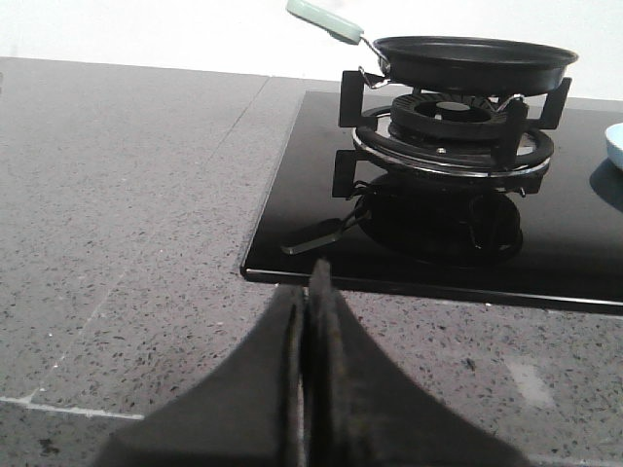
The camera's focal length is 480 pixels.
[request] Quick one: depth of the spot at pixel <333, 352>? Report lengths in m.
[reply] Roughly 0.086 metres from the viewpoint.
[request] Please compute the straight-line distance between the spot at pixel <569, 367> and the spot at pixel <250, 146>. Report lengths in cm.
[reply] Best guess: 30.7 centimetres.
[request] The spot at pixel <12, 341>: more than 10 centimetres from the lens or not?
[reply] Yes
